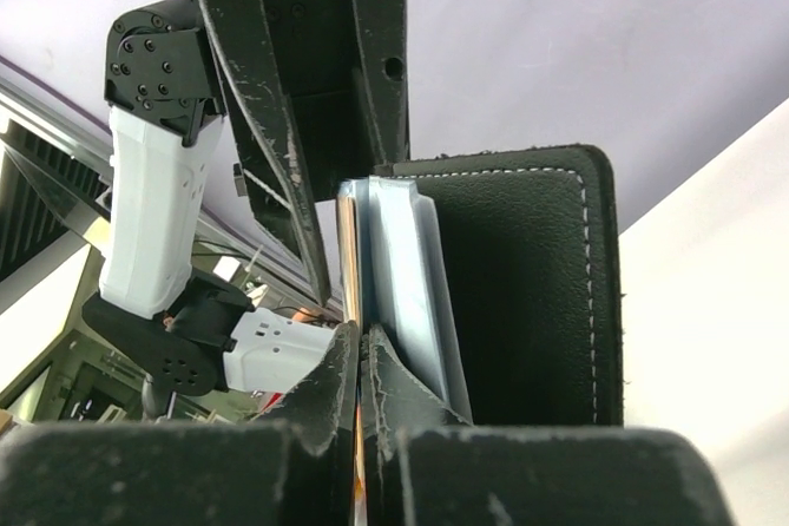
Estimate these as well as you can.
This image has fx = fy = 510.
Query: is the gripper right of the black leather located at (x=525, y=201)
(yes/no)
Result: no
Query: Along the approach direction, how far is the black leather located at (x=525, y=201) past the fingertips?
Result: 1.1 centimetres
